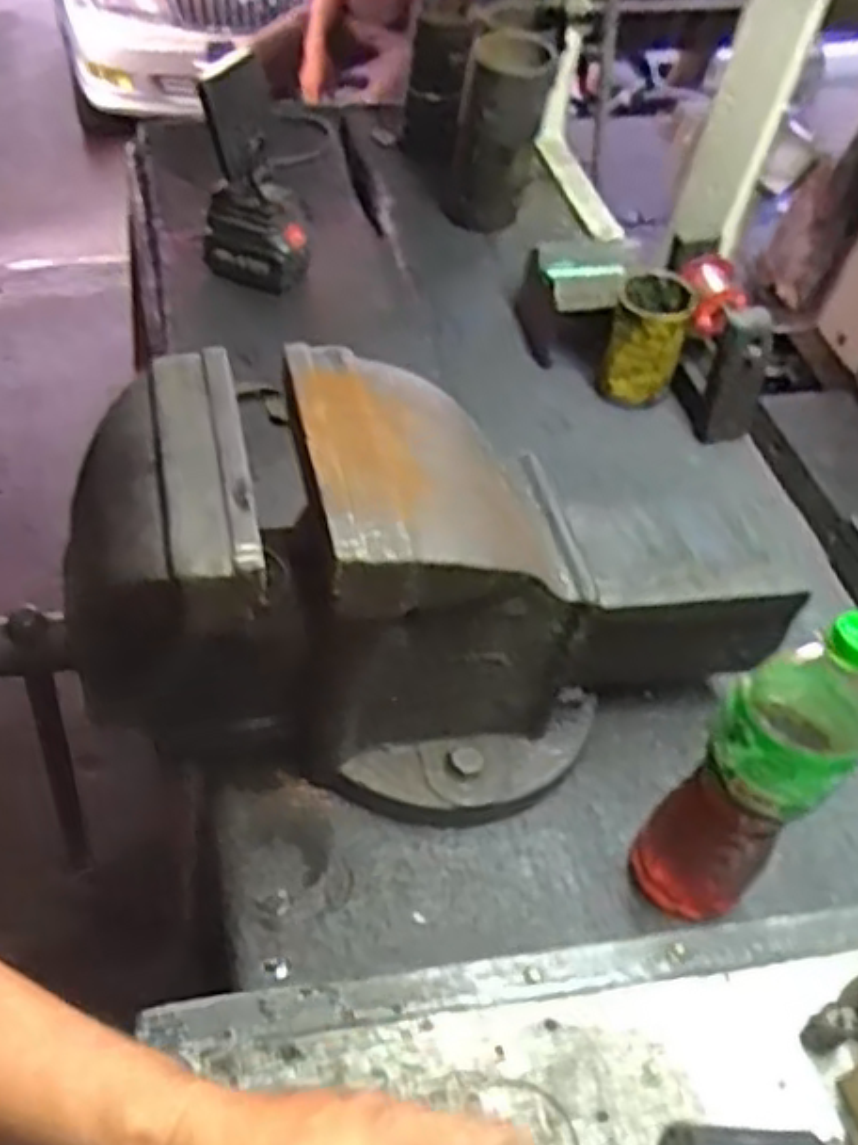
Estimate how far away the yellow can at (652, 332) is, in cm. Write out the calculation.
Edges: (664, 271), (629, 408)
True size ≈ 14.4 cm
Size in pixels = √((664 - 629)² + (408 - 271)²) = 141 px
Focal length ≈ 1050 px
Depth = focal length · true size / size in pixels = 1050 · 14.4 / 141 = 107.2 cm
